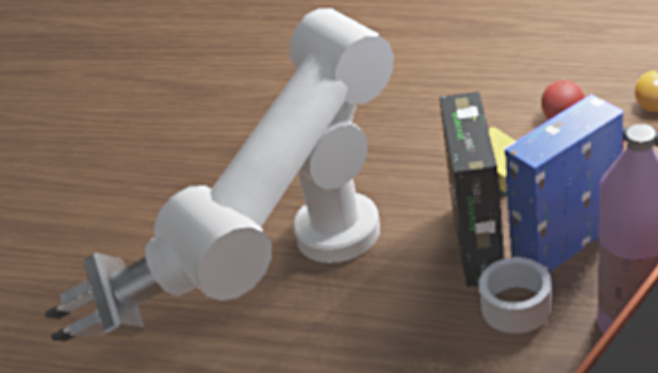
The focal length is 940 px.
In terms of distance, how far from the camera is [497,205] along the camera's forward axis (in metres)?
1.23

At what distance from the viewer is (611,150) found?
1.27 meters

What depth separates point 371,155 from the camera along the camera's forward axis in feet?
5.26

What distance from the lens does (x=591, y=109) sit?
1260 millimetres

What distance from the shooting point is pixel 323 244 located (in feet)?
4.59

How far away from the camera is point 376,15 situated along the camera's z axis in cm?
196.6

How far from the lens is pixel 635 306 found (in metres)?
0.96

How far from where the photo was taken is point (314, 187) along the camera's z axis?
4.452 feet
